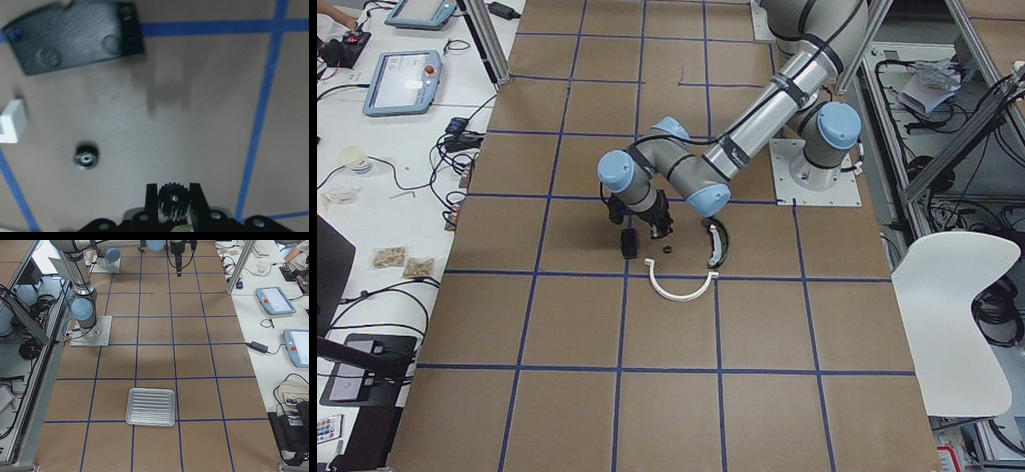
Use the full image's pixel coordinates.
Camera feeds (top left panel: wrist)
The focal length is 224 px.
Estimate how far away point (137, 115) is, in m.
0.196
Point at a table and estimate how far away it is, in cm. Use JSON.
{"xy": [193, 130], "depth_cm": 21.1}
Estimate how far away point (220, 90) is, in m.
0.193
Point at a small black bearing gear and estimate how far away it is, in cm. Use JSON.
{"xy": [173, 199], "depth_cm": 13.4}
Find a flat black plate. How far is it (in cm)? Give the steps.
Location: (72, 41)
Edge pixels: (10, 45), (138, 20)
Size in pixels = √((138 - 10)² + (45 - 20)²) = 130 px
Actual size ≈ 8.7 cm
Depth = focal length × actual size / size in pixels = 224 × 8.7 / 130 = 15.0 cm
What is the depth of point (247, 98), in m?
0.200
